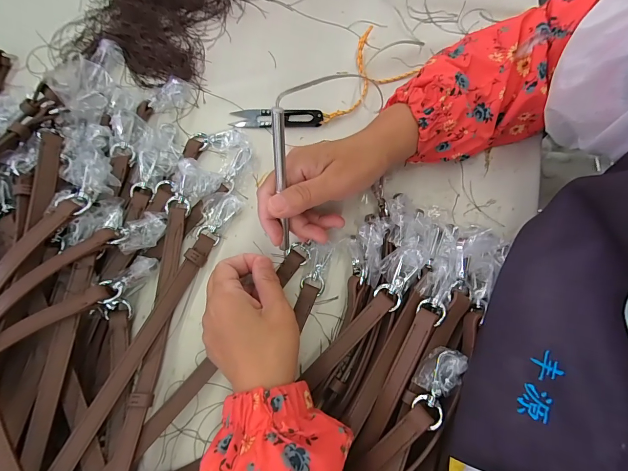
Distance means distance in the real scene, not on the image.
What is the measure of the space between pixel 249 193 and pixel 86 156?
0.156 metres

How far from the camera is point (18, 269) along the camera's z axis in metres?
0.256

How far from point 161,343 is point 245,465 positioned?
0.140m

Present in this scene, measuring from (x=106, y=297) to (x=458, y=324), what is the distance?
11.51 inches

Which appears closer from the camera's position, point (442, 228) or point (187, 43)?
point (442, 228)

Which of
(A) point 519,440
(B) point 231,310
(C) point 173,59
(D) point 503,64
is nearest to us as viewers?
(A) point 519,440

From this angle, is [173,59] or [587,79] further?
[173,59]

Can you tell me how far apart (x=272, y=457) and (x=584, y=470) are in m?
0.160

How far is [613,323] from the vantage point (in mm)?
170

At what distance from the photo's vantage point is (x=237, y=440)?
20.4 centimetres

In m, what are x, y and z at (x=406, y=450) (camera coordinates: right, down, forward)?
(0.067, 0.156, 0.232)

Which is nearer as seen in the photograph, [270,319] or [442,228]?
[270,319]

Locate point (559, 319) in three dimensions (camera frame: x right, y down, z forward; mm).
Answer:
(146, 50, 190)

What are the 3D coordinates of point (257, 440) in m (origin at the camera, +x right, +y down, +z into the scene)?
(-0.035, 0.129, 0.200)

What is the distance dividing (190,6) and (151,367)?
40.2cm

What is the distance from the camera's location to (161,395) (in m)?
0.282

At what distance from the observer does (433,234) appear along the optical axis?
29.1cm

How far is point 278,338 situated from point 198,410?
119 millimetres

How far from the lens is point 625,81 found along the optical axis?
0.219m

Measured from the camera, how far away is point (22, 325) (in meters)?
0.241

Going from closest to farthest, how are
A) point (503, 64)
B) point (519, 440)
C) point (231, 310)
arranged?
point (519, 440), point (231, 310), point (503, 64)

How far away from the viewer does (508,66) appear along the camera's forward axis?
27.2cm

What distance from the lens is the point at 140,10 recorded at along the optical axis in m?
0.376
